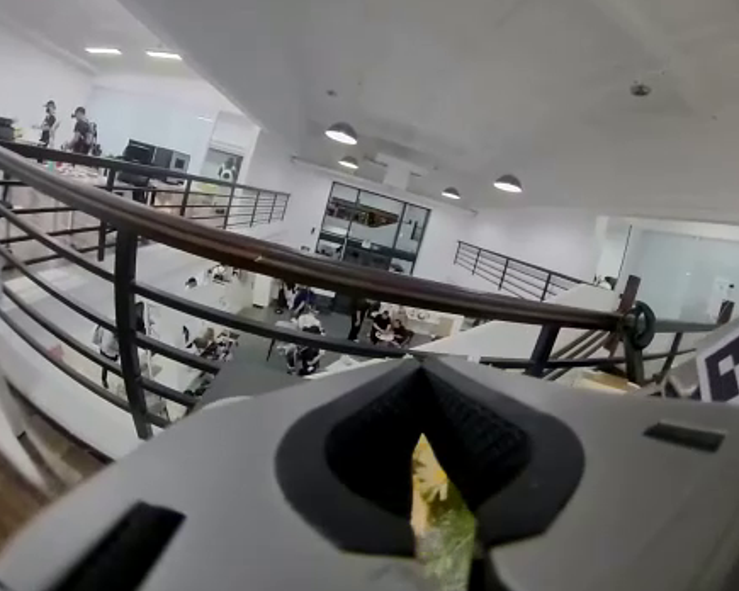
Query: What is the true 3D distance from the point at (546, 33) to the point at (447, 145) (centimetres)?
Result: approx 326.1 centimetres
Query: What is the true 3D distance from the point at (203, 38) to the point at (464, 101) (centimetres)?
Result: approx 343.1 centimetres
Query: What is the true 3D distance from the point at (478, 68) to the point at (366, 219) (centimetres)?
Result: approx 429.1 centimetres
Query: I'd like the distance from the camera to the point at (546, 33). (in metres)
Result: It's 1.278 metres away.
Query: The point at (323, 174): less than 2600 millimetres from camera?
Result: Nope.
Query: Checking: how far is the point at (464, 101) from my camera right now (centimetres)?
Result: Maybe 289.7 centimetres.
